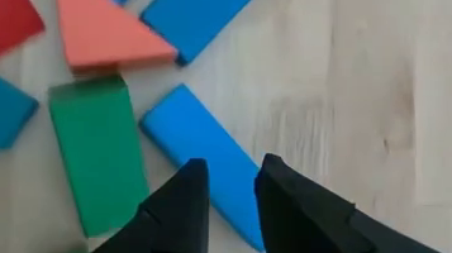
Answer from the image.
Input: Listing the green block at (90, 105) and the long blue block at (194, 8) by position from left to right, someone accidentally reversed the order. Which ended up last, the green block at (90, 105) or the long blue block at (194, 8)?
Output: The green block.
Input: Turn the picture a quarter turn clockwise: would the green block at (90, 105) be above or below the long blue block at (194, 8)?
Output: Above.
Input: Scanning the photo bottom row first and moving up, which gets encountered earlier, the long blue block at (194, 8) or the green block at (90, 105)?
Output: The green block.
